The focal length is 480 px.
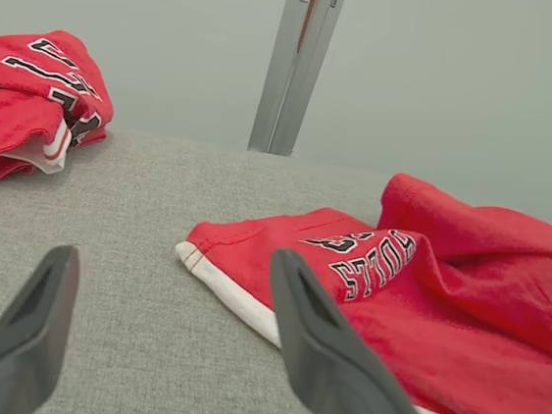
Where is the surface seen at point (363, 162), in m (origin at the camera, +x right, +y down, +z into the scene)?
(0.135, -0.071, 0.830)

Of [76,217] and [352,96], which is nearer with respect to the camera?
[76,217]

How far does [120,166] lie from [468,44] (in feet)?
1.906

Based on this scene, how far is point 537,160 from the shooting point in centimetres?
86.4

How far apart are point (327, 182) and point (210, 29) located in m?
0.376

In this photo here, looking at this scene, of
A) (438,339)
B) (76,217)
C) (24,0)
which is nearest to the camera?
(438,339)

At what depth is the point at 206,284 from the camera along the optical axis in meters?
0.266

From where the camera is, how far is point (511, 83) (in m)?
0.793

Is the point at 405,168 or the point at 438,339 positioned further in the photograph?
the point at 405,168

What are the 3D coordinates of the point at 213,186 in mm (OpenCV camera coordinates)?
(-48, -16, 369)

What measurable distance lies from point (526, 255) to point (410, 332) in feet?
0.274

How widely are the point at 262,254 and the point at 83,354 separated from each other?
110mm

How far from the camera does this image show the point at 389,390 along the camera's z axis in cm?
7.5

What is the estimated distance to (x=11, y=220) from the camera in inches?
10.49

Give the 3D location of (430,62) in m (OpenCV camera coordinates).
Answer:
(0.214, -0.206, 0.762)

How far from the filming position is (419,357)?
0.239 metres

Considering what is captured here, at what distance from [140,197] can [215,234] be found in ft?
0.270

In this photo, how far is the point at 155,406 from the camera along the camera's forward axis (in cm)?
19.4

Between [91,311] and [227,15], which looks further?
[227,15]

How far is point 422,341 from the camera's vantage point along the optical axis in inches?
9.68

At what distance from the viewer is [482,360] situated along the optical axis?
0.240m

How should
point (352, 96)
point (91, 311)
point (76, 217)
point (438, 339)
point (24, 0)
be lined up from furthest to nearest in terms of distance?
1. point (352, 96)
2. point (24, 0)
3. point (76, 217)
4. point (438, 339)
5. point (91, 311)

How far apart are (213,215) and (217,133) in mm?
462
